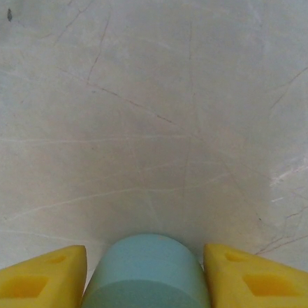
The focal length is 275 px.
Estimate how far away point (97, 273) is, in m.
0.079
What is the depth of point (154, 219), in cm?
9.4
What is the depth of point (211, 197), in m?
0.088
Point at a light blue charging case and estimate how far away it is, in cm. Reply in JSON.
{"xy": [146, 281], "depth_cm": 6.9}
